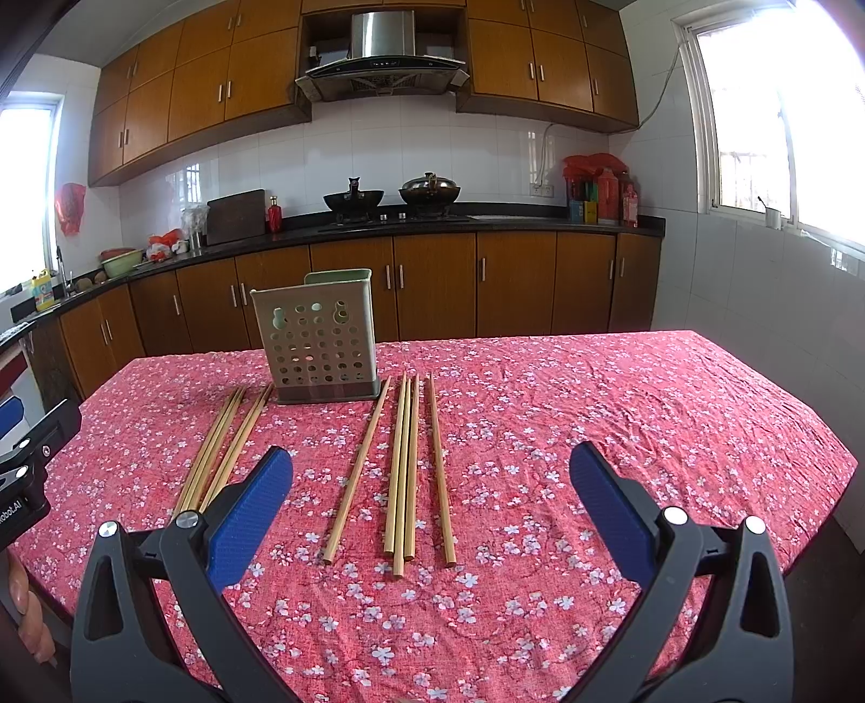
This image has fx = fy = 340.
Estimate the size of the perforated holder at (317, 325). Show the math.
Physical size ≈ 15.6 cm
Edges: (310, 273), (320, 402)
Apparent size = √((320 - 310)² + (402 - 273)²) = 129 px
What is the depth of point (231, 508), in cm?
7.1
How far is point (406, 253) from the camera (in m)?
1.454
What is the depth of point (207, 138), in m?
1.341
